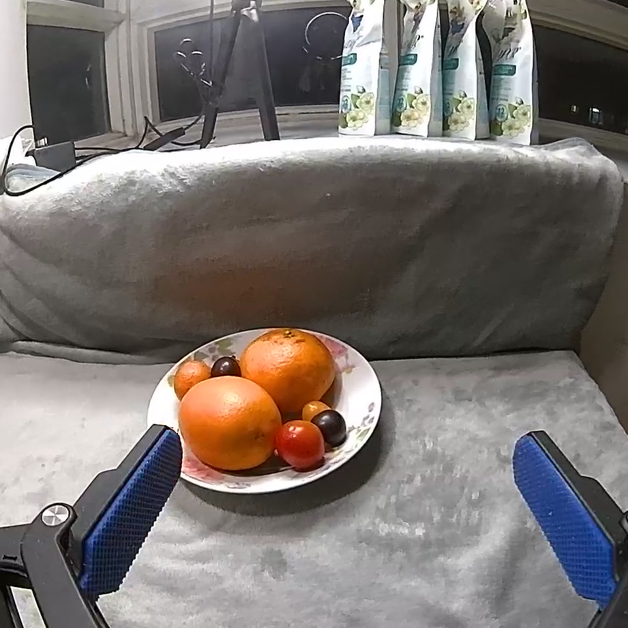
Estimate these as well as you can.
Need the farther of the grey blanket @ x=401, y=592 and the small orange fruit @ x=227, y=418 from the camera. The small orange fruit.
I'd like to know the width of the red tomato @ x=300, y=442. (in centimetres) Roughly 3.2 centimetres.
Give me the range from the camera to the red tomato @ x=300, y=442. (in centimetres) Roughly 23.4 centimetres.
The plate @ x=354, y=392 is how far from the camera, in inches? Roughly 12.1 inches.
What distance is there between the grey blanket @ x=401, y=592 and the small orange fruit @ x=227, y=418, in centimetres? Roughly 14.4 centimetres.
